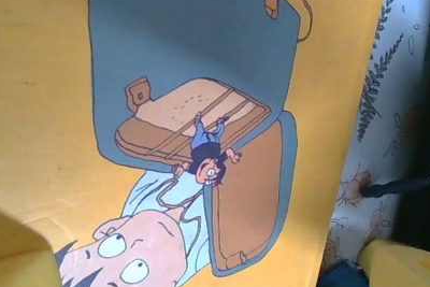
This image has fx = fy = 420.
Q1. How far off are the gripper fingertips from the book @ (127, 70)?
A1. 4.8 centimeters

